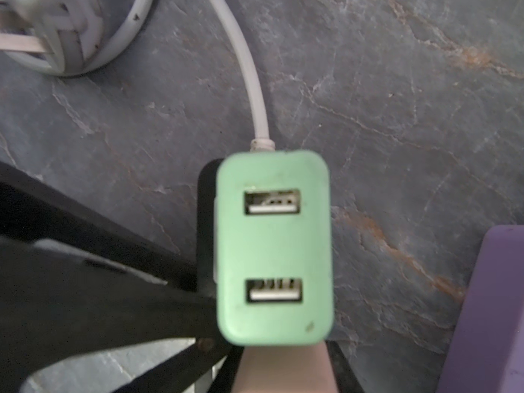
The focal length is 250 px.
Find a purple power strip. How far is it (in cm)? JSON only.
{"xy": [496, 375], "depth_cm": 9.7}
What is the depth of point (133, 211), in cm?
13.7
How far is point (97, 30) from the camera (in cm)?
12.6
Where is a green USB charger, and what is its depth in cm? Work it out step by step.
Pixel: (273, 235)
Edges: (215, 250), (331, 246)
Size in the image = sqrt((331 - 215)^2 + (250 - 246)^2) = 116 px
True size ≈ 2.5 cm
Distance from the camera = focal length * true size / size in the image = 250 * 2.5 / 116 = 5.4 cm
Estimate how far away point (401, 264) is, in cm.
12.8
